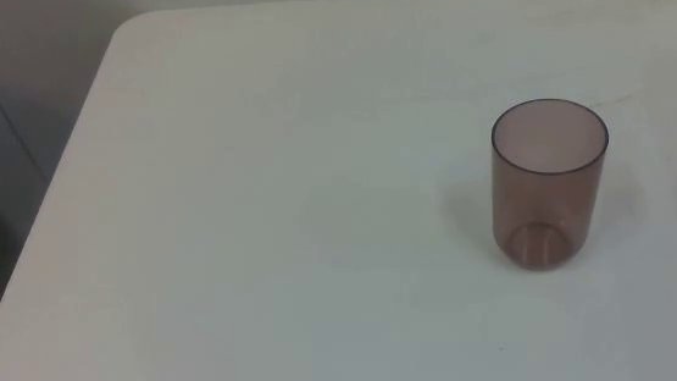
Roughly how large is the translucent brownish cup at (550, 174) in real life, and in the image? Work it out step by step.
True size ≈ 10.8 cm
Edge pixels: (550, 99), (550, 268)
Apparent size = 268 - 99 = 169 px
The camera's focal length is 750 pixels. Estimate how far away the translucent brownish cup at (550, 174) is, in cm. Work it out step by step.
Distance = focal length * true size / apparent size = 750 * 10.8 / 169 = 47.9 cm
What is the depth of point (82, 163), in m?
0.608
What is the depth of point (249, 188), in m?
0.573
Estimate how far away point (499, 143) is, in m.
0.465
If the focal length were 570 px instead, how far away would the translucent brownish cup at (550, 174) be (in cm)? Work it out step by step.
Distance = focal length * true size / apparent size = 570 * 10.8 / 169 = 36.4 cm
